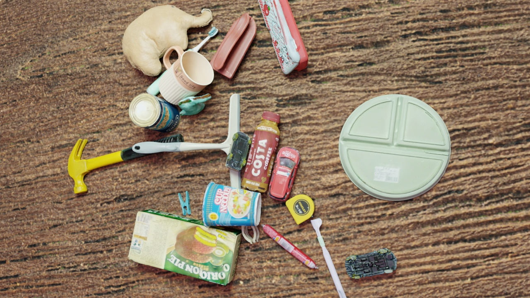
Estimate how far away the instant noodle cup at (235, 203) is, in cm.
80.7
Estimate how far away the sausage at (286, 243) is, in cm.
83.4
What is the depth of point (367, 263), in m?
0.78
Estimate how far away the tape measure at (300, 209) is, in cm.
83.0
